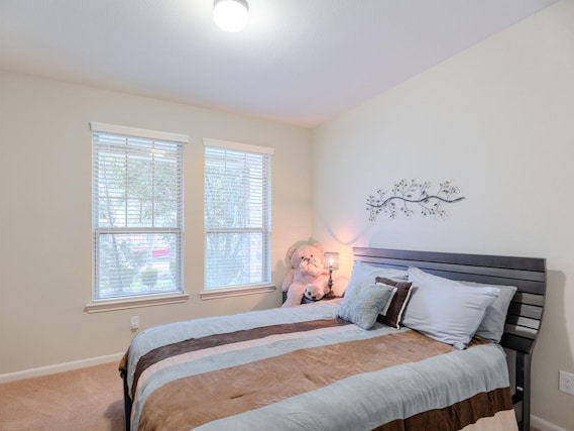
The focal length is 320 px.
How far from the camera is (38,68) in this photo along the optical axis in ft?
8.42

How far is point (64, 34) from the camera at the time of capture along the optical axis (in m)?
2.14

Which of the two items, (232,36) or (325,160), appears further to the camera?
(325,160)

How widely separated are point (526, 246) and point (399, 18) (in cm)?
171

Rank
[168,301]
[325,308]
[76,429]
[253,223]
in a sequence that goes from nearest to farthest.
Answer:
[76,429]
[325,308]
[168,301]
[253,223]

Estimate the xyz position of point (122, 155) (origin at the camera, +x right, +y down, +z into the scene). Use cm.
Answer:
(-163, -59, 309)

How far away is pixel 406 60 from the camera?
2.62 m

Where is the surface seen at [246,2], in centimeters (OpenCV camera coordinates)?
(-24, -125, 186)

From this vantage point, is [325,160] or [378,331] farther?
[325,160]

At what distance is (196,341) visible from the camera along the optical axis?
1.92 meters

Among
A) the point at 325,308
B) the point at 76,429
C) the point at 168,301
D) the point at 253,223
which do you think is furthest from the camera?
the point at 253,223

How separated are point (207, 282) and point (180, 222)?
0.74 meters

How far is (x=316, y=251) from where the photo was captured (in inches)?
154

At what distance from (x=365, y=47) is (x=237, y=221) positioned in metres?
2.24

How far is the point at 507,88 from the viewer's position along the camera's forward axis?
7.48ft

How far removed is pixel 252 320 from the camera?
2.34 meters

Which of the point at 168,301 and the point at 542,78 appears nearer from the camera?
the point at 542,78

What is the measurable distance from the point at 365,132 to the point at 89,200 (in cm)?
287

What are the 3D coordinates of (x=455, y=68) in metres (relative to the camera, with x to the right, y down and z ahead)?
(1.34, -1.18, 2.59)

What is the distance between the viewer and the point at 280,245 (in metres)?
4.05

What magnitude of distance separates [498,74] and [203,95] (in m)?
2.52

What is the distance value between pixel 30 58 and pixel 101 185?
3.70 ft

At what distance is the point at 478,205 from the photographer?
2441 mm
